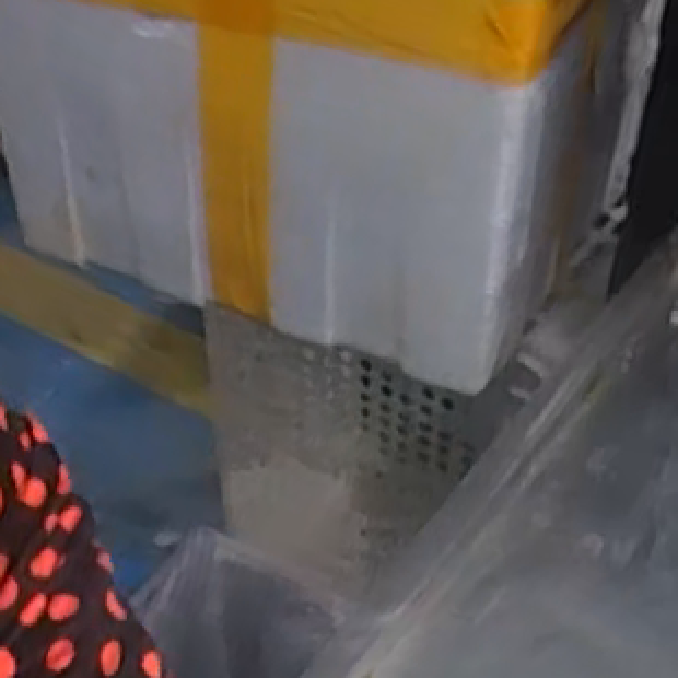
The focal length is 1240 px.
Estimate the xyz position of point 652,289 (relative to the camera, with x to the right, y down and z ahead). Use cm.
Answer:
(19.5, -3.1, 79.3)

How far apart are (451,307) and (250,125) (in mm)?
199

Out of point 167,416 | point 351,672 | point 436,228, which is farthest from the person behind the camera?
point 167,416

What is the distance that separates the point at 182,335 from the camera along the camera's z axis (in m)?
1.870

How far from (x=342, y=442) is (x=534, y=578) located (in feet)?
2.407

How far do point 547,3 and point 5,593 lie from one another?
553 millimetres

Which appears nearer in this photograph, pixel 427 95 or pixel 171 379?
pixel 427 95

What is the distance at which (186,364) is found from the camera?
1.843 meters

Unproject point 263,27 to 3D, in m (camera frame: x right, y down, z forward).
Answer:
(-0.052, -0.211, 0.844)

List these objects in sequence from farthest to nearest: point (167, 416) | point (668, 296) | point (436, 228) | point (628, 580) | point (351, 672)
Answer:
point (167, 416)
point (436, 228)
point (668, 296)
point (628, 580)
point (351, 672)

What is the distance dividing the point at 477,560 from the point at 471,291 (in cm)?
32.0

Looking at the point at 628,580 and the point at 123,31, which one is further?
the point at 123,31

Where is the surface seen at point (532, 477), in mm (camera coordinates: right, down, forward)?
(101, 73, 662)

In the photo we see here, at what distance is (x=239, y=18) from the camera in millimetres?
849

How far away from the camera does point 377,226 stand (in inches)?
35.75

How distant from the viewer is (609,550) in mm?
634

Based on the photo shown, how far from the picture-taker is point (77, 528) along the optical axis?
0.375m

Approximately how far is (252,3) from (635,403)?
36.6cm

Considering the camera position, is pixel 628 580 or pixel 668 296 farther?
pixel 668 296

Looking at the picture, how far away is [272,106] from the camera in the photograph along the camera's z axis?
0.881 meters

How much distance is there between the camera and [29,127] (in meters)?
0.997

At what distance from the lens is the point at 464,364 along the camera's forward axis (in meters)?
0.955

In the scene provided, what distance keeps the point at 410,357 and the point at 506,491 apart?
1.071ft
